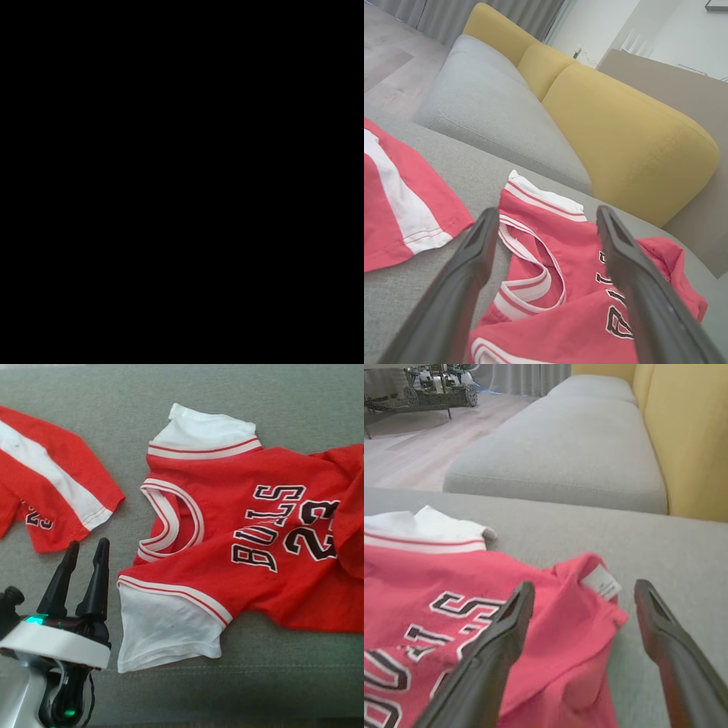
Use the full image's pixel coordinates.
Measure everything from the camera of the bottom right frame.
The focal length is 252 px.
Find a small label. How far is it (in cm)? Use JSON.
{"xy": [600, 582], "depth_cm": 22.0}
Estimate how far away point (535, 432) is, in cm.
73.5
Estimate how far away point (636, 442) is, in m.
0.782
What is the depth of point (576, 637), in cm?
17.7
